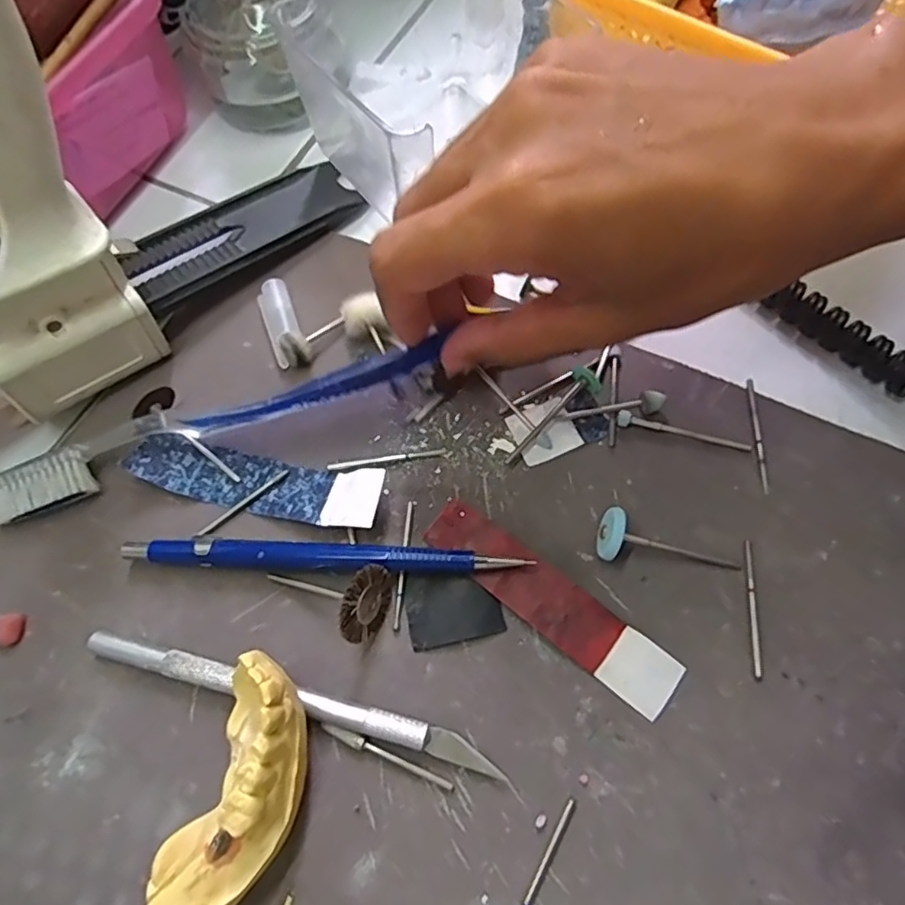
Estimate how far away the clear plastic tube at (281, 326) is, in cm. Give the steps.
Edge pixels: (263, 282), (290, 366)
True span across the line of sight ≈ 3.6 cm
Span in pixels = √((290 − 263)² + (366 − 282)²) = 88 px
Focal length ≈ 600 px
Depth = focal length × true span ÷ span in pixels = 600 × 3.6 ÷ 88 = 24.5 cm
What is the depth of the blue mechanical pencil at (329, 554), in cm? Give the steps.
Edge pixels: (122, 548), (529, 566)
True span across the line of sight ≈ 13.9 cm
Span in pixels = √((529 − 122)² + (566 − 548)²) = 407 px
Depth = focal length × true span ÷ span in pixels = 600 × 13.9 ÷ 407 = 20.5 cm
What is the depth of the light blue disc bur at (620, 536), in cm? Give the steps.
Edge pixels: (608, 507), (737, 570)
True span across the line of sight ≈ 4.8 cm
Span in pixels = √((737 − 608)² + (570 − 507)²) = 144 px
Depth = focal length × true span ÷ span in pixels = 600 × 4.8 ÷ 144 = 20.0 cm
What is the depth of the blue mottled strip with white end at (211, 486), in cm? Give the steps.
Edge pixels: (122, 461), (379, 503)
True span across the line of sight ≈ 9.4 cm
Span in pixels = √((379 − 122)² + (503 − 461)²) = 260 px
Depth = focal length × true span ÷ span in pixels = 600 × 9.4 ÷ 260 = 21.7 cm
